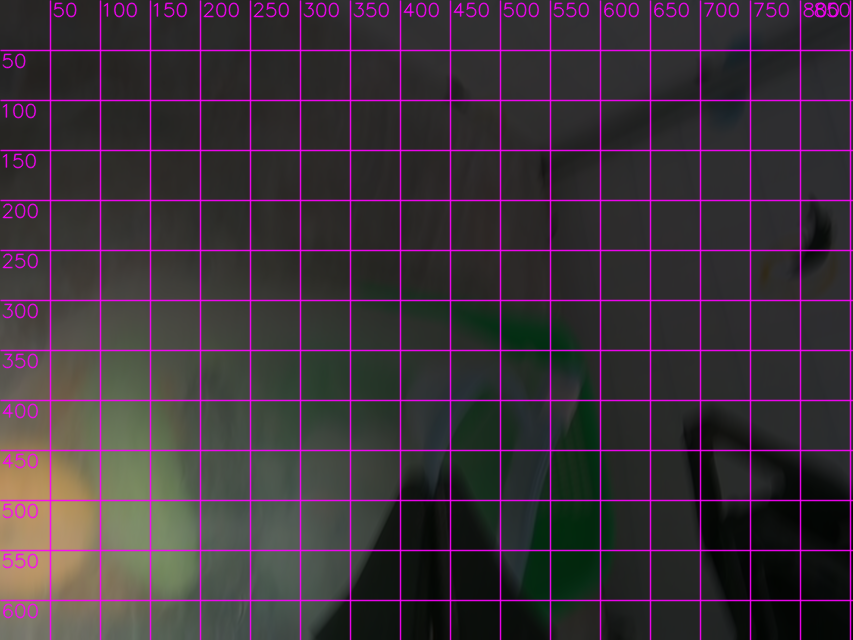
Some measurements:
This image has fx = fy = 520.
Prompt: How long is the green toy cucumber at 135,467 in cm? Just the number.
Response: 13.5

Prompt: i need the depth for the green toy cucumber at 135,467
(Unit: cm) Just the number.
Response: 27.7

